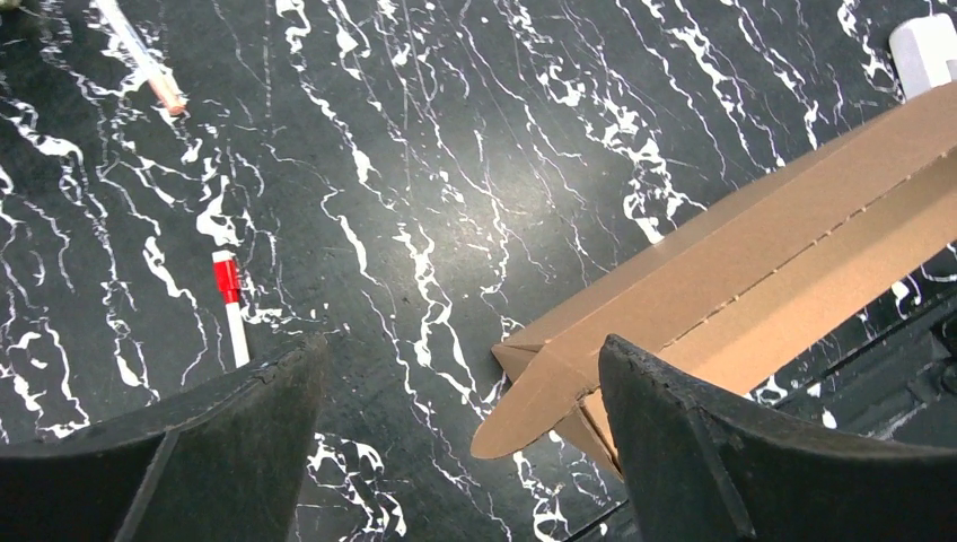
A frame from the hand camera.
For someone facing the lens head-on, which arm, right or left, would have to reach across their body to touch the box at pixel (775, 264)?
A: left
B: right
B
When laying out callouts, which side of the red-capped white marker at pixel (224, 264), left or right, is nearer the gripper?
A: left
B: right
B
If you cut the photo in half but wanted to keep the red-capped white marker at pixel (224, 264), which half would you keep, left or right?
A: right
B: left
B
